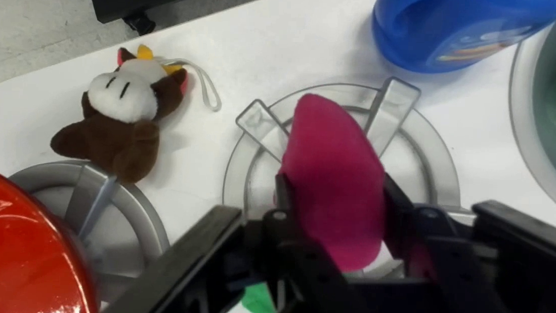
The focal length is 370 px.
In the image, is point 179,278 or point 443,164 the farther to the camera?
point 443,164

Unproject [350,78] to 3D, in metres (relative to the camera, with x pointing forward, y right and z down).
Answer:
(0.216, 0.042, -0.045)

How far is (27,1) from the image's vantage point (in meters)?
0.71

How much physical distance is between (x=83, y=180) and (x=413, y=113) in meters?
0.18

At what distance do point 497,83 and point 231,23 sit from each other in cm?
15.2

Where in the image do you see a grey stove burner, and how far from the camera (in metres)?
(392, 112), 0.189 metres

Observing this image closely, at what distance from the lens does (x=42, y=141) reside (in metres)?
0.24

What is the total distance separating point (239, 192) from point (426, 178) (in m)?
0.10

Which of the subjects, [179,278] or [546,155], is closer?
[179,278]

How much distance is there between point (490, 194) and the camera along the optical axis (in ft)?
0.67

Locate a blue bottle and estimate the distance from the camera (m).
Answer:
(468,17), 0.136 m

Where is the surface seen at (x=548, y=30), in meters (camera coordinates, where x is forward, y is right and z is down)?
(0.202, 0.145, -0.067)

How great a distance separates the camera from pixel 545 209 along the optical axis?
201mm

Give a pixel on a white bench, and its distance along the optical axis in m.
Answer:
(261,48), 0.221 m

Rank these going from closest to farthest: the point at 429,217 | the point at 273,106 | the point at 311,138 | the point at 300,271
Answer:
the point at 300,271, the point at 429,217, the point at 311,138, the point at 273,106

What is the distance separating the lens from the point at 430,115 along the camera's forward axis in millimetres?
207

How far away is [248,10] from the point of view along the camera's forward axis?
0.22m

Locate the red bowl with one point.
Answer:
(8,266)

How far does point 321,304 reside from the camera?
7.5cm

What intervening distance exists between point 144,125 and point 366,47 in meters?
0.13

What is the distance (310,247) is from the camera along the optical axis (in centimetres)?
9.6
